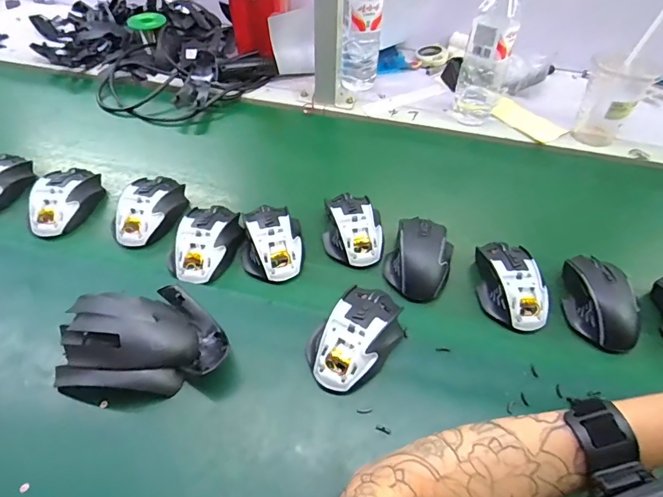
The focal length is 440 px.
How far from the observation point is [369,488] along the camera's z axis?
0.981 ft

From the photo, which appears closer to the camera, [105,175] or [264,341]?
[264,341]

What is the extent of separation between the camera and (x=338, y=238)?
0.533 meters

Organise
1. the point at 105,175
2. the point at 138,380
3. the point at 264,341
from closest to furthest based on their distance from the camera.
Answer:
the point at 138,380 → the point at 264,341 → the point at 105,175

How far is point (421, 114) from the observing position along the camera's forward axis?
0.745 m

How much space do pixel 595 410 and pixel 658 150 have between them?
626 mm

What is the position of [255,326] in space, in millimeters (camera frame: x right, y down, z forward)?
(-80, 82, 465)

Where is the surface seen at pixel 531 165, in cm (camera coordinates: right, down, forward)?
(33.2, -13.8, 72.7)

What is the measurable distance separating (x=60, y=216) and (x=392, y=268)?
413 millimetres

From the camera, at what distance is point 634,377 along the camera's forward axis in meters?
0.449

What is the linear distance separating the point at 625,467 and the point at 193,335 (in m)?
0.368

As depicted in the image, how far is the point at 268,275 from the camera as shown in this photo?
505 millimetres

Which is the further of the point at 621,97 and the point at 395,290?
the point at 621,97

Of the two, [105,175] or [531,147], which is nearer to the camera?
[105,175]

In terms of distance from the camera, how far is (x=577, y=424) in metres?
0.307

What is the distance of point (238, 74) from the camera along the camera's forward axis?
2.514 ft

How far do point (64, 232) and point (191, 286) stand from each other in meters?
0.197

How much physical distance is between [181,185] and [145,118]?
209mm

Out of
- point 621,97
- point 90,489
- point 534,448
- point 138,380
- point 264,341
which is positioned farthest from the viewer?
point 621,97

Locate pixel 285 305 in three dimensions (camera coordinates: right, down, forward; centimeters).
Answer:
(-5.0, 6.3, 48.4)

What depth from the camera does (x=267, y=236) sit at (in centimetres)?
51.6

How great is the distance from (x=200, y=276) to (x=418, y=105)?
19.13 inches

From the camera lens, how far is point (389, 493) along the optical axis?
0.959 feet
